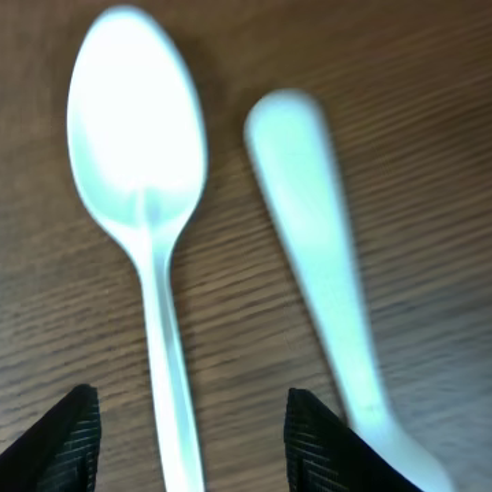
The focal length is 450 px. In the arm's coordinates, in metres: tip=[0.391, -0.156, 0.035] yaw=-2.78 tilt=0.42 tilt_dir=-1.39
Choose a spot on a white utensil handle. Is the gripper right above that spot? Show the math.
White utensil handle: pixel (173, 404)
Spot straight below the gripper: (180, 355)
Gap right in the picture ~ -0.003 m
Gap up in the picture ~ -0.015 m
Picture right, in the arm's axes = (cos(yaw), sin(yaw)) = (cos(-2.78), sin(-2.78)) = (-0.935, -0.354)
Picture up, in the arm's axes = (-sin(yaw), cos(yaw)) = (0.354, -0.935)
Move = gap right * picture right + gap up * picture up = -0.003 * (-0.935, -0.354) + (-0.015) * (0.354, -0.935) = (-0.003, 0.015) m
Target = tip + move = (0.391, -0.156) + (-0.003, 0.015) = (0.388, -0.141) m
Distance to move = sqrt((-0.003)**2 + 0.015**2) = 0.015 m
Lined up (within 0.02 m)? 0.015 < 0.02, so yes
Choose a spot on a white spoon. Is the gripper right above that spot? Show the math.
White spoon: pixel (285, 129)
Spot straight below the gripper: (180, 355)
Gap right in the picture ~ 0.030 m
Gap up in the picture ~ 0.068 m
Picture right, in the arm's axes = (cos(yaw), sin(yaw)) = (cos(-2.78), sin(-2.78)) = (-0.935, -0.354)
Picture up, in the arm's axes = (-sin(yaw), cos(yaw)) = (0.354, -0.935)
Move = gap right * picture right + gap up * picture up = 0.030 * (-0.935, -0.354) + 0.068 * (0.354, -0.935) = (-0.004, -0.074) m
Target = tip + move = (0.391, -0.156) + (-0.004, -0.074) = (0.387, -0.230) m
Distance to move = sqrt((-0.004)**2 + (-0.074)**2) = 0.074 m
Lined up (within 0.02 m)? 0.074 >= 0.02, so no
